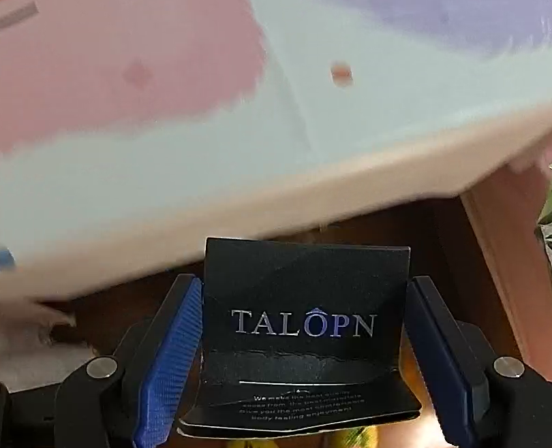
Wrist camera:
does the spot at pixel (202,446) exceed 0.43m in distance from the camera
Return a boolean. True
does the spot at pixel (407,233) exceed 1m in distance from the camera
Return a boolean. False
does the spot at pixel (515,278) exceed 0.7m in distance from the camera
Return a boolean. False
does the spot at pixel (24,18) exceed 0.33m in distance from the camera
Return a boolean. False
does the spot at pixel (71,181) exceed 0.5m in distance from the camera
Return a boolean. False
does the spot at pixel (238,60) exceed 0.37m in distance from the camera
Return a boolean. False
